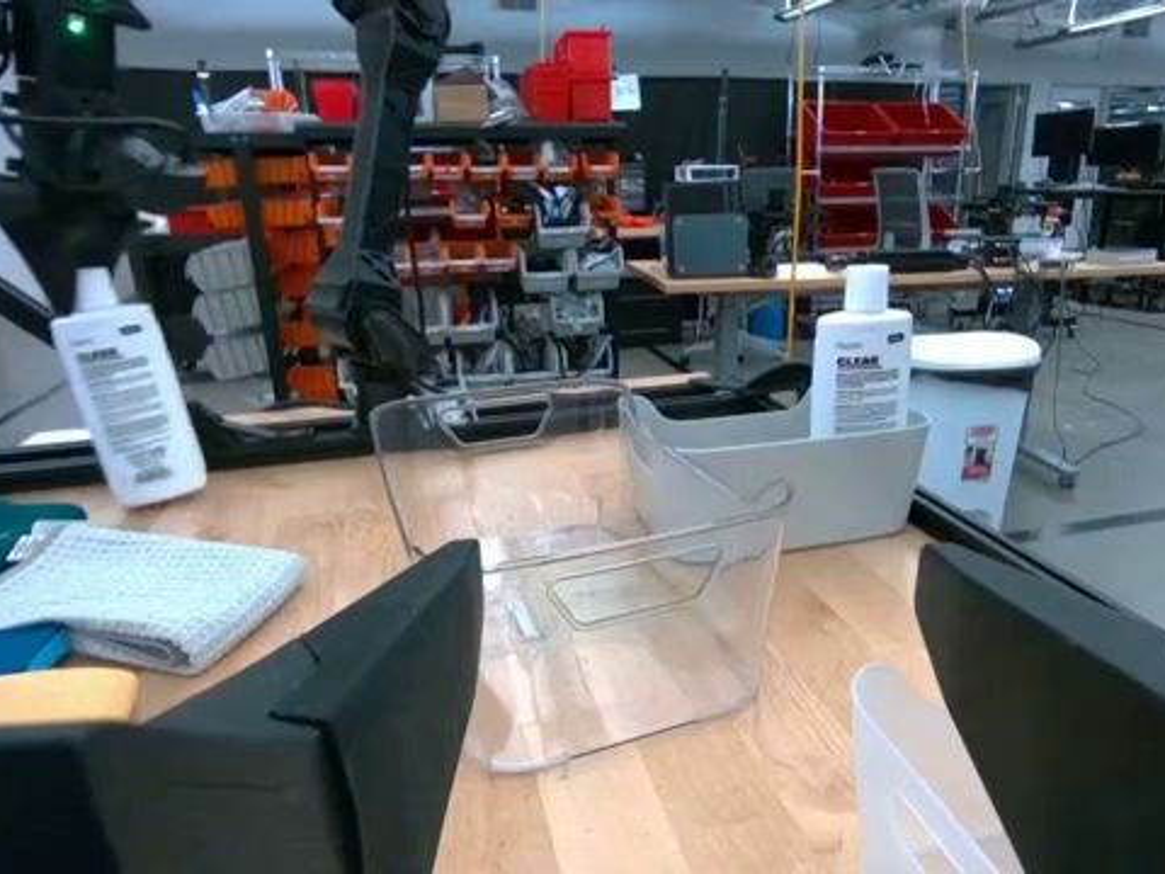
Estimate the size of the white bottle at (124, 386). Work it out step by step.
Real size ≈ 17.9 cm
Opposite edges: (84, 271), (164, 498)
Size in the image = sqrt((164 - 84)^2 + (498 - 271)^2) = 241 px
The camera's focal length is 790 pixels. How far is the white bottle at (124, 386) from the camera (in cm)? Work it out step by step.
Distance from the camera = focal length * real size / size in the image = 790 * 17.9 / 241 = 58.7 cm
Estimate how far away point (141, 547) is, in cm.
52.1
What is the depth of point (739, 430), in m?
0.640
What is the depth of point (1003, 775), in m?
0.087
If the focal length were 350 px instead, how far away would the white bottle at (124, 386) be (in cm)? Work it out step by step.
Distance from the camera = focal length * real size / size in the image = 350 * 17.9 / 241 = 26.0 cm
